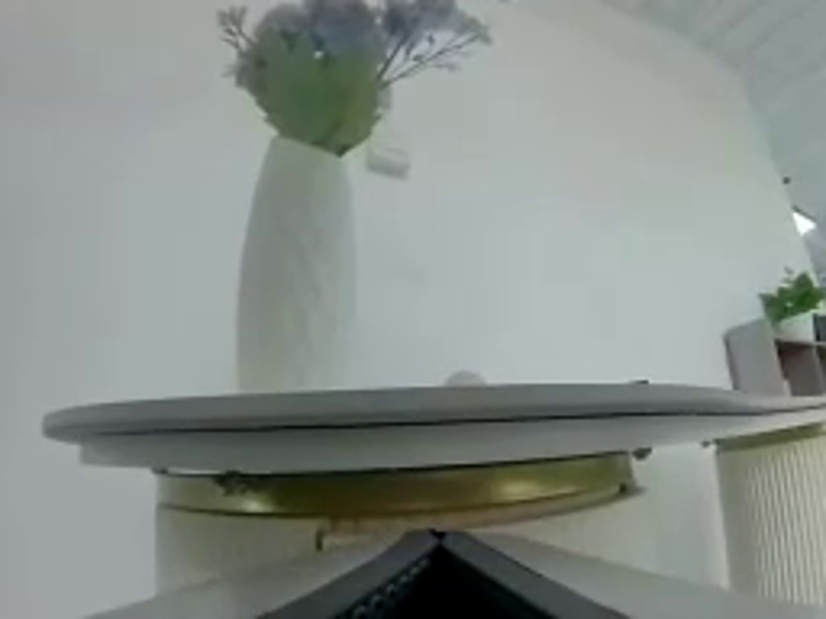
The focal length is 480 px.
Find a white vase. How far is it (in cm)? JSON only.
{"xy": [301, 298], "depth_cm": 26.4}
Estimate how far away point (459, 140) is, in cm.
105.8
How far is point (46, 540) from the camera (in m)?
0.504
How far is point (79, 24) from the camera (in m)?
0.734
